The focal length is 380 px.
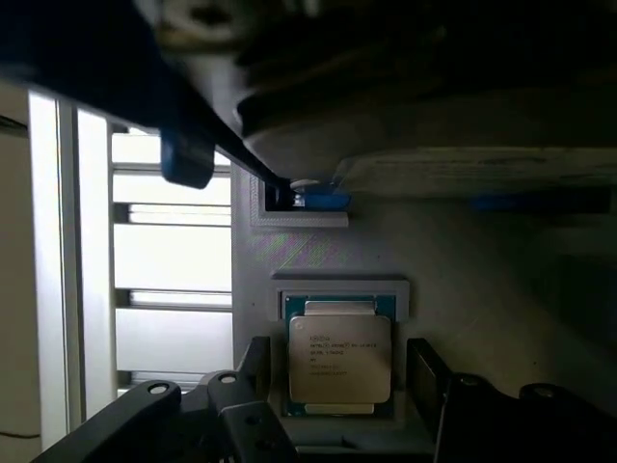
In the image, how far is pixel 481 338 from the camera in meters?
0.165

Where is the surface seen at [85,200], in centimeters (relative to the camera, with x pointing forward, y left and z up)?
(17.0, 10.1, 1.6)

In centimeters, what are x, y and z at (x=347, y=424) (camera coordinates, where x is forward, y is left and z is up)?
(16.0, -1.7, -8.0)

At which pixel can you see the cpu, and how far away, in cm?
[339, 357], 15.3 cm

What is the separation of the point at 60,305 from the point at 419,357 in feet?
0.517

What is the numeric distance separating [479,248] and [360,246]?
5.1 cm

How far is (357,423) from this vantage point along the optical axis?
159 millimetres

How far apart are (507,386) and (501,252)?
6.0cm

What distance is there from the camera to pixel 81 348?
17.6 cm

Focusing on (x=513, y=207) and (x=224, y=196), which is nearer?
(x=513, y=207)

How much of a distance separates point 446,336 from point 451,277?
0.086ft

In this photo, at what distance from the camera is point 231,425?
0.249 ft

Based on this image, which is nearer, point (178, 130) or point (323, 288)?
point (178, 130)

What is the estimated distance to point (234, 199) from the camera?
163mm

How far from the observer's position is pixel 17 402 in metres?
1.009

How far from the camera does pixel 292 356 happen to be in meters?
0.153

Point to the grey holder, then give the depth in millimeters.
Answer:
(399, 287), 153 millimeters

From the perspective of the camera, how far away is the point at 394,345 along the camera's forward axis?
0.164 m

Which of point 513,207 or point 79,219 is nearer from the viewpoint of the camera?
point 513,207
